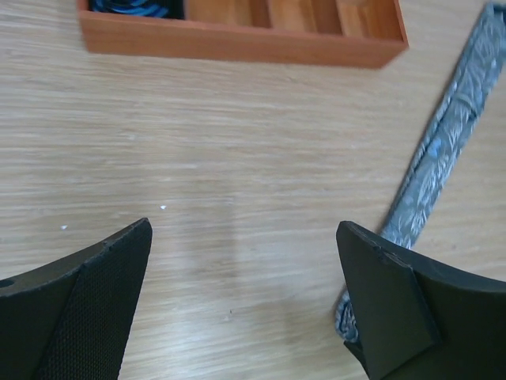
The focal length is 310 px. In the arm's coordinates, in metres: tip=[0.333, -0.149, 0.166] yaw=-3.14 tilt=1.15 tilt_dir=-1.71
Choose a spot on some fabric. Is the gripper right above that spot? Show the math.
Fabric: pixel (455, 118)
Going straight down, the gripper lands at: (197, 249)
Gap right in the picture ≈ 0.332 m
Gap up in the picture ≈ 0.178 m
Picture right, in the arm's axes = (cos(yaw), sin(yaw)) = (cos(-3.14), sin(-3.14)) = (-1.000, -0.002)
Picture up, in the arm's axes = (-sin(yaw), cos(yaw)) = (0.002, -1.000)
Move = gap right × picture right + gap up × picture up = 0.332 × (-1.000, -0.002) + 0.178 × (0.002, -1.000) = (-0.332, -0.179) m
Target = tip + move = (0.333, -0.149) + (-0.332, -0.179) = (0.001, -0.328) m
Length of the move = √((-0.332)² + (-0.179)²) = 0.377 m
Lined up (within 0.02 m)? 0.377 ≥ 0.02, so no
